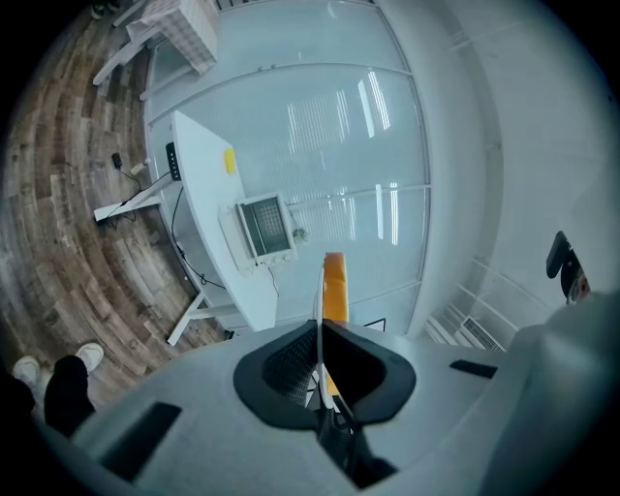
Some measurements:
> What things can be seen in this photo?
There are white tables, a boxy white appliance, a yellow object, cables, glass panels, a wooden floor, someone's shoes and a gripper.
> depth of the microwave at (263, 228)
Report lengths in millimeters. Digits only.
842
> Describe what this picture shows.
A wide-angle view, turned on its side, shows a gripper in front of a room with a white desk beside frosted glass panels.
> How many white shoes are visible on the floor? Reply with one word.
Two
> The spot at pixel (187, 251) — depth (millimeters)? Digits only.
1067
> Say the depth of the spot at pixel (377, 277). Report lengths in millimeters. Digits only.
1430
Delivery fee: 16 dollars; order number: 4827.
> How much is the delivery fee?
The delivery fee is 16 dollars.
